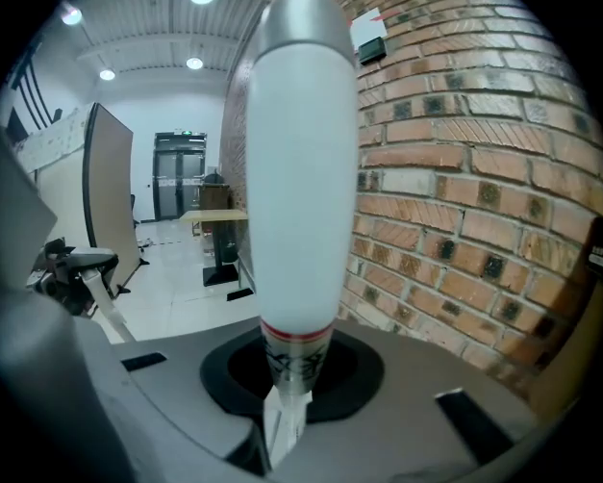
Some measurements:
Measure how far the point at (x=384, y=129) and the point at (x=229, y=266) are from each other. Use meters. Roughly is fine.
1.9 m
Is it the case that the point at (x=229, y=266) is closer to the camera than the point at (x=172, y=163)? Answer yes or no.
Yes
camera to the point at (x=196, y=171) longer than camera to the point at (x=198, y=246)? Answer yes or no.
Yes
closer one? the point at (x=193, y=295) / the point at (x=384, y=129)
The point at (x=384, y=129)
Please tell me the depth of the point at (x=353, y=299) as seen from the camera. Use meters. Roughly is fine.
0.4 m
